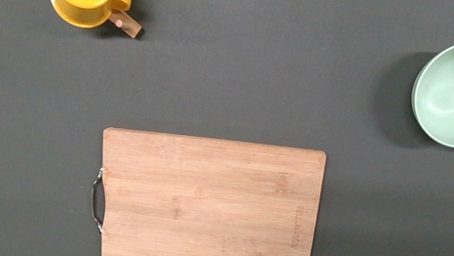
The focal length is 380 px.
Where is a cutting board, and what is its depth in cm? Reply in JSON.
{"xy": [212, 212], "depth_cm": 57.9}
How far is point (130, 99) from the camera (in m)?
0.558
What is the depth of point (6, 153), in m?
0.589
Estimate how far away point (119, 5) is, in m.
0.475
